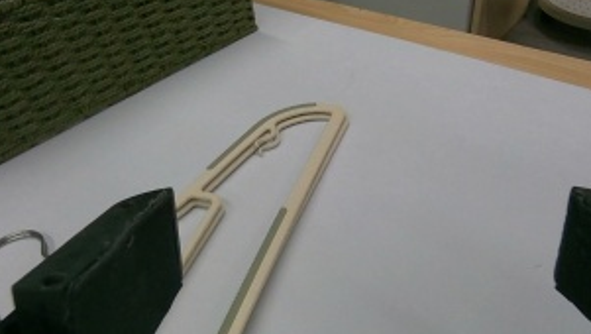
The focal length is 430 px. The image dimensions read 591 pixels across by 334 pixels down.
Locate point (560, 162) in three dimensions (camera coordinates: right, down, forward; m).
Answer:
(0.202, -0.004, 0.308)

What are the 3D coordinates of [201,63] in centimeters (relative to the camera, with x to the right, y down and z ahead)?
(-10.6, -11.7, 49.9)

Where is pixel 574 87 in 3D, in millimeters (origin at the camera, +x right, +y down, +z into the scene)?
(259, -74, 377)

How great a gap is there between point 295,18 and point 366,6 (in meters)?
1.203

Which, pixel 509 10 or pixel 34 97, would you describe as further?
pixel 509 10

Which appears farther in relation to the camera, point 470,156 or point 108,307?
point 470,156

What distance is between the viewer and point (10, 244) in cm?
32.2

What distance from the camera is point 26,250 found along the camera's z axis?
0.316 m

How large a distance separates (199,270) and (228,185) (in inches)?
3.14

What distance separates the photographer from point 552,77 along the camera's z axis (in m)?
0.429

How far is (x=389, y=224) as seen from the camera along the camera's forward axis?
0.286m

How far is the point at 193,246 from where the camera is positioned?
0.954 ft

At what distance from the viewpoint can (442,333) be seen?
225 mm

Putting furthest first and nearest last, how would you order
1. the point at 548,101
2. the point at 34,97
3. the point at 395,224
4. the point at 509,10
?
the point at 509,10 → the point at 34,97 → the point at 548,101 → the point at 395,224

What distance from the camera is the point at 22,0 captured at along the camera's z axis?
1.205ft

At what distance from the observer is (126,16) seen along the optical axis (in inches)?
16.92

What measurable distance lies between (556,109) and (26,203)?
44.9 cm

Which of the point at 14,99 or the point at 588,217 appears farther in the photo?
the point at 14,99

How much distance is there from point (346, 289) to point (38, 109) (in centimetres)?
32.7

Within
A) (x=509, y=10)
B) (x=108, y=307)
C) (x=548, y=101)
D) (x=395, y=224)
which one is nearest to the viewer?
(x=108, y=307)

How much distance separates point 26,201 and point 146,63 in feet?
0.593

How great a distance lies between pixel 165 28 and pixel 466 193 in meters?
0.347

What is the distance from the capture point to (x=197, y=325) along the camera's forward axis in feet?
0.821
